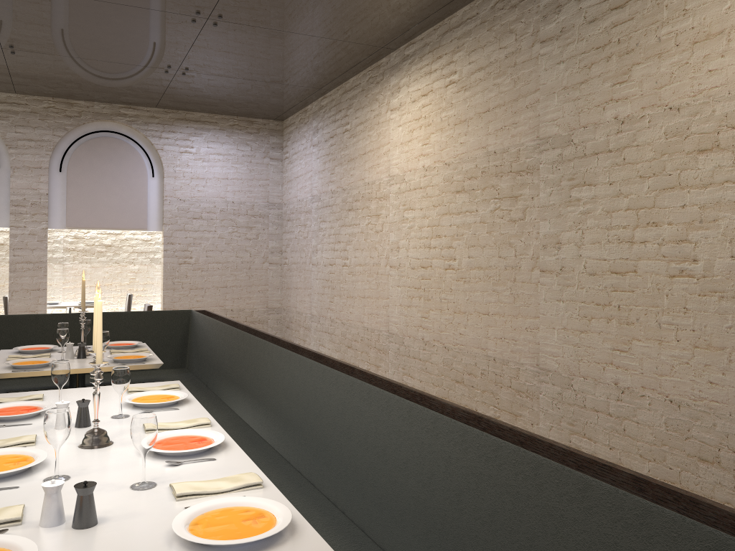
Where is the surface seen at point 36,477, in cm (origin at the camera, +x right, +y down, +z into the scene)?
(-112, 77, 215)

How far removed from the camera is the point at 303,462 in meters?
3.12

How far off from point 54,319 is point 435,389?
361cm

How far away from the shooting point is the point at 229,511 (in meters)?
1.82

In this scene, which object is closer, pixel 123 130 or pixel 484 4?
pixel 484 4

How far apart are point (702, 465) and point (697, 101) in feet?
6.92

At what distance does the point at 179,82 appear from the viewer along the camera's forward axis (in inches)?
335

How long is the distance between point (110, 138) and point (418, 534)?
29.8 feet

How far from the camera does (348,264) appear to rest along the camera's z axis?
8.29 m

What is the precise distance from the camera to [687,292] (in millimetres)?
3753

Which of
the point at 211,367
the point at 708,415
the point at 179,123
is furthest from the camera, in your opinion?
the point at 179,123

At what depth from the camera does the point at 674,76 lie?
3855mm

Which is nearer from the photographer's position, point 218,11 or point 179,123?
point 218,11

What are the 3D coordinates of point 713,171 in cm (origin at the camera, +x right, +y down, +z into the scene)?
(197, -44, 361)

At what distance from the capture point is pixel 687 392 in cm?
375

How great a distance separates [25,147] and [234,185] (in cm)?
307

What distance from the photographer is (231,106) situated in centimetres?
985

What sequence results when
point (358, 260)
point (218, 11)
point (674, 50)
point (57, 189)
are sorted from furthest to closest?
point (57, 189), point (358, 260), point (218, 11), point (674, 50)

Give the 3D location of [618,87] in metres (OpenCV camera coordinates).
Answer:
(1.68, -1.08, 4.25)

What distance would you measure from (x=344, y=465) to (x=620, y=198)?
2.65 metres

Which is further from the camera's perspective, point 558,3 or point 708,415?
point 558,3

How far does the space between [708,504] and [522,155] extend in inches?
158

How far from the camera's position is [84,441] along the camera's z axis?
2.49 metres
